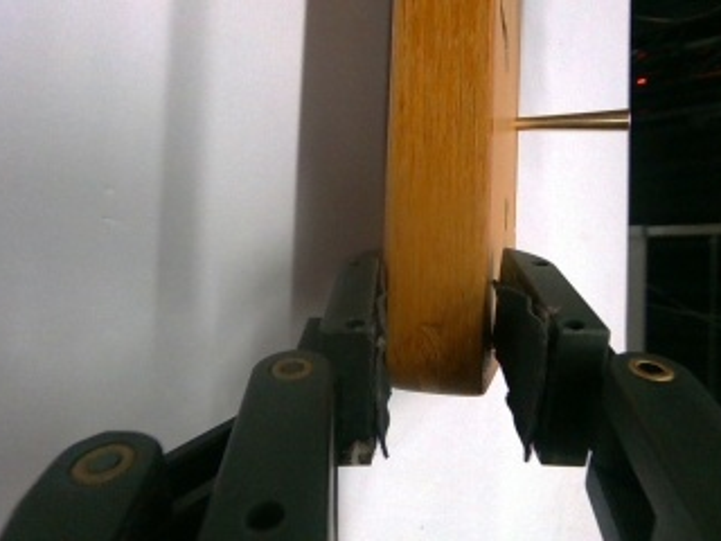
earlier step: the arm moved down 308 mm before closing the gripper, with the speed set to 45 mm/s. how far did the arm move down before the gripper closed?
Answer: it moved down 308 mm.
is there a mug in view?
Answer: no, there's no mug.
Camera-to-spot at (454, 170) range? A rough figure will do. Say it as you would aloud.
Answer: nine centimetres
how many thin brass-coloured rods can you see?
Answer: there is one thin brass-coloured rod.
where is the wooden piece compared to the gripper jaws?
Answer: the wooden piece is between the dark gripper jaws.
